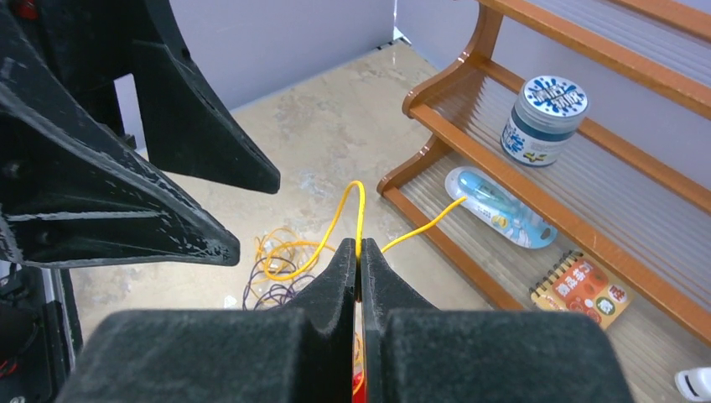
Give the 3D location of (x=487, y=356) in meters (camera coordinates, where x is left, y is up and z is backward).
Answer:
(-0.011, -0.013, -0.032)

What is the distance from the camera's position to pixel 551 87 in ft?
1.15

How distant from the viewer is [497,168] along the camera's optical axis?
38.3 centimetres

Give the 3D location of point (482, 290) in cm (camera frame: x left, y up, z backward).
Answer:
(-15.0, -10.4, -45.4)

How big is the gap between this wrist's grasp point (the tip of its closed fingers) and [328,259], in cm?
36.6

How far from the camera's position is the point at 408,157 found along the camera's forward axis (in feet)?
1.97

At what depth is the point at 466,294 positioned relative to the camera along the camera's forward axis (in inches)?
18.60

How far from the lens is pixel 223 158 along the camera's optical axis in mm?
198

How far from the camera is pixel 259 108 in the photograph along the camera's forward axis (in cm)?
67.9

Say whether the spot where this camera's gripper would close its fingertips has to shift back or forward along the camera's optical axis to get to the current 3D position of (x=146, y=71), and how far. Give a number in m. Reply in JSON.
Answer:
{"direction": "forward", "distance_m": 0.025}

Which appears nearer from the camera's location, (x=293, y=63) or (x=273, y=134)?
(x=273, y=134)

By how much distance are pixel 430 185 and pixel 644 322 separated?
0.32m

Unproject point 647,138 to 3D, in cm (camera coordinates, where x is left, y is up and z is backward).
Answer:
(-31.0, 7.5, -39.1)

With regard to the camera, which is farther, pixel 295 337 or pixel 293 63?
pixel 293 63

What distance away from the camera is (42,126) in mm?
110

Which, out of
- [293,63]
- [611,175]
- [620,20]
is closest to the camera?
[620,20]

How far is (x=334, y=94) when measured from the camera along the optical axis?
27.24 inches

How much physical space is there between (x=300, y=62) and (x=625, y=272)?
655 millimetres

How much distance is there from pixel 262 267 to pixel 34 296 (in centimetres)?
30.2

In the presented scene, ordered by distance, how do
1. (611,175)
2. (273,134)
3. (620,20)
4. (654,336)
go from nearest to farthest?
(620,20)
(611,175)
(654,336)
(273,134)

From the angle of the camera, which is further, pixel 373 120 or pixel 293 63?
pixel 293 63

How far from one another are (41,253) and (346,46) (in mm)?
737

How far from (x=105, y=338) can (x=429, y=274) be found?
47.8 centimetres

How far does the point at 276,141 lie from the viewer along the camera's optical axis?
0.63m

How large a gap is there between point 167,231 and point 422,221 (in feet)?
1.31

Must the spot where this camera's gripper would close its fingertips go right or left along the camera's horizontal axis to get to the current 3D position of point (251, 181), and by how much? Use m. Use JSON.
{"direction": "left", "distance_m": 0.060}

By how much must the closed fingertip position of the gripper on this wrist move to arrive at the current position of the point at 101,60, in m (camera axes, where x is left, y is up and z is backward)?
(0.114, 0.081, -0.010)
